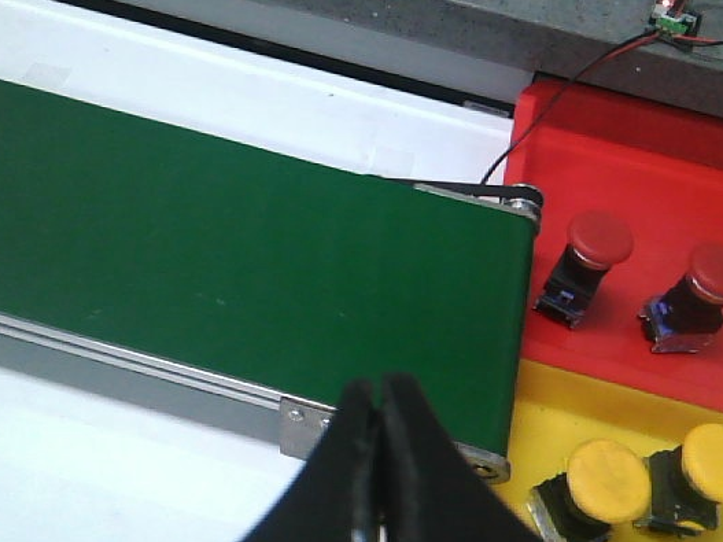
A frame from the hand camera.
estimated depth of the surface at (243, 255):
366 millimeters
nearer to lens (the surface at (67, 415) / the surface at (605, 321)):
The surface at (67, 415)
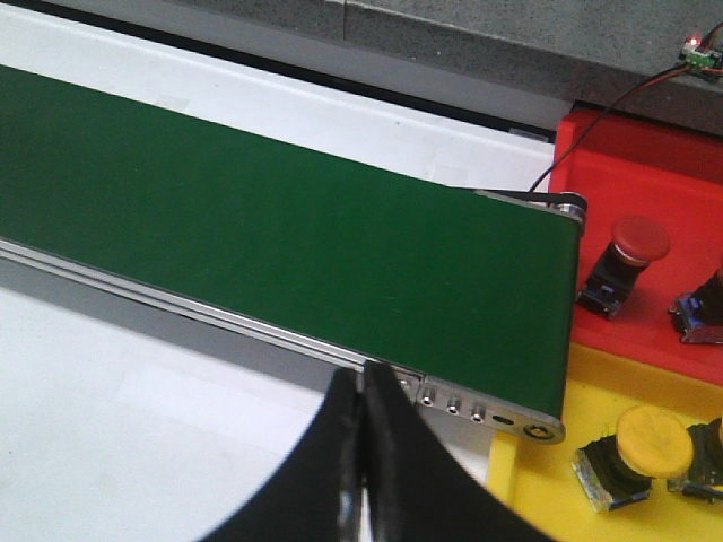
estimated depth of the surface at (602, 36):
480 millimeters
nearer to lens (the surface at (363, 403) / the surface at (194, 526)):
The surface at (363, 403)
